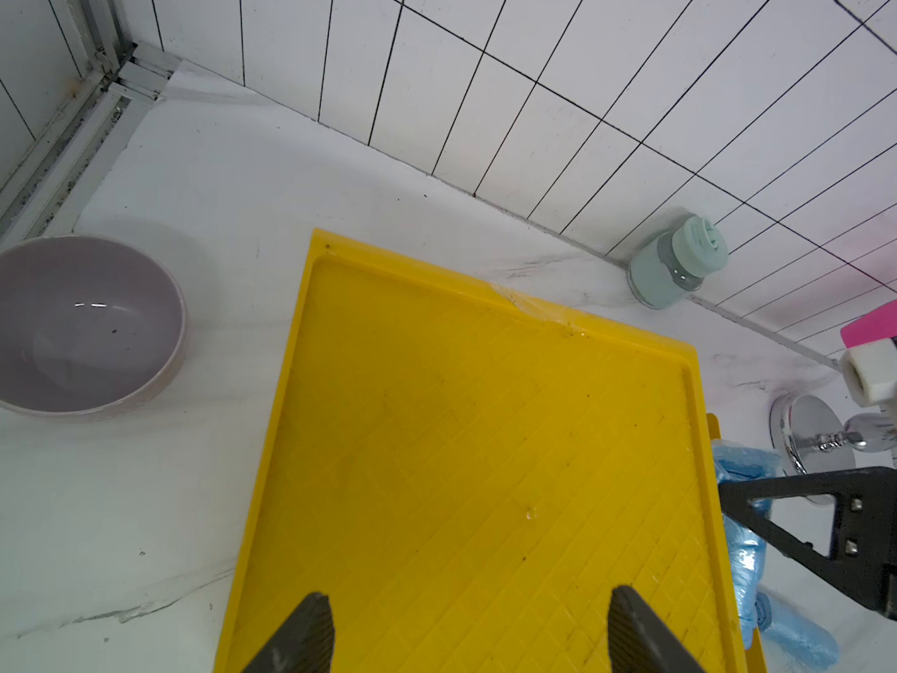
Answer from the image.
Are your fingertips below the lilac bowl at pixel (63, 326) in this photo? Yes.
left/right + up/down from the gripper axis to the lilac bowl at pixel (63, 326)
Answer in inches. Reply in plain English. Shift 11.0 inches to the left and 0.9 inches down.
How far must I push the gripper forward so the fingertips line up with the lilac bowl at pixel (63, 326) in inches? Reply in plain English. It's 8.4 inches.
